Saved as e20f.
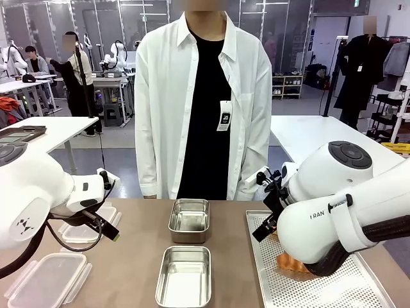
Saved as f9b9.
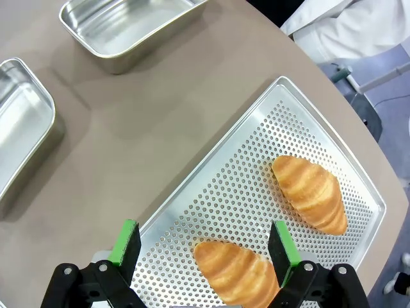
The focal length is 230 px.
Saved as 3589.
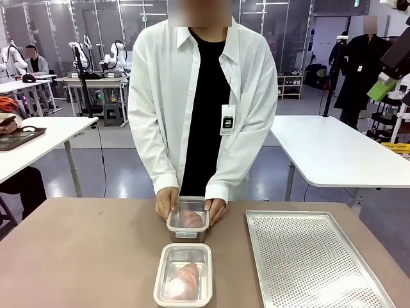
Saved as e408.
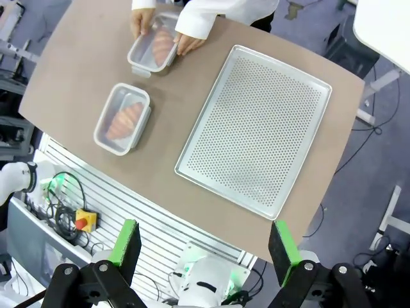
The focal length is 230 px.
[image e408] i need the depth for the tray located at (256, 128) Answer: Roughly 0.608 metres.
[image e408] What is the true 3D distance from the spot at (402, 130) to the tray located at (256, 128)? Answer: Roughly 1.491 metres.
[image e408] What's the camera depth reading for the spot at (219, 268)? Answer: Roughly 0.697 metres.
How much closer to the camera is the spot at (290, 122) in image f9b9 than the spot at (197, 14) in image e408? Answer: 0.218 metres.
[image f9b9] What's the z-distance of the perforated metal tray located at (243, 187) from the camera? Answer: Roughly 0.276 metres.
